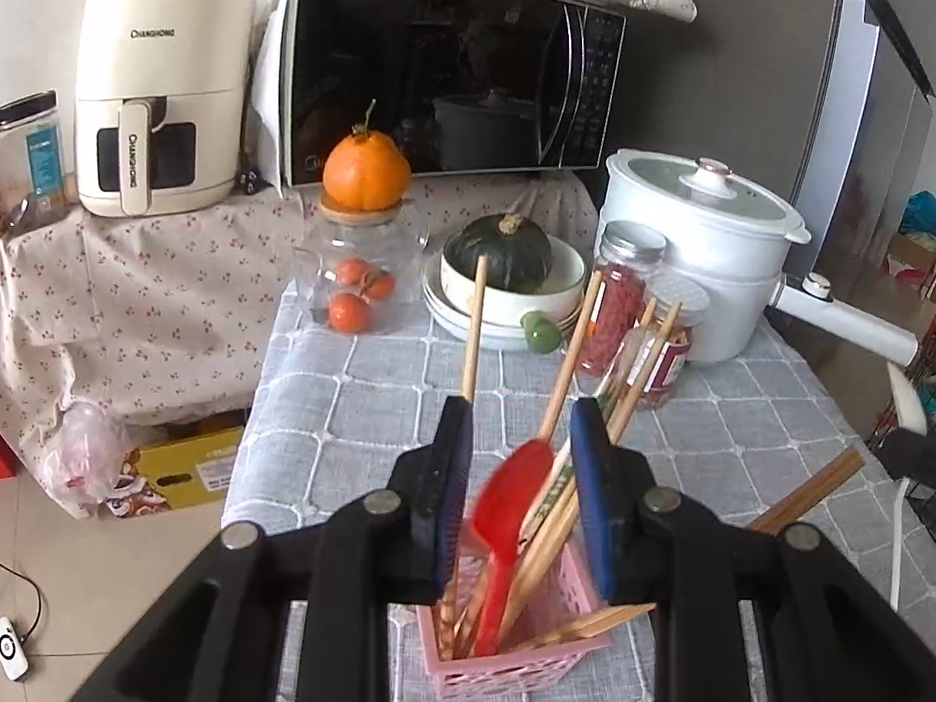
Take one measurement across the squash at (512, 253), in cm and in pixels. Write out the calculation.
Physical size ≈ 9.9 cm
Opposite edges: (458, 232), (551, 268)
Size in the image = √((551 - 458)² + (268 - 232)²) = 100 px
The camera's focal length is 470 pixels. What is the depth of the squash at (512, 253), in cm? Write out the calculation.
Depth = focal length × physical size / size in the image = 470 × 9.9 / 100 = 46.5 cm
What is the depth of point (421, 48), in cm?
46.0
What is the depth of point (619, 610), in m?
0.148
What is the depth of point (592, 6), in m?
0.539
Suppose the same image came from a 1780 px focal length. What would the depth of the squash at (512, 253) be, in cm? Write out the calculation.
Depth = focal length × physical size / size in the image = 1780 × 9.9 / 100 = 176.2 cm
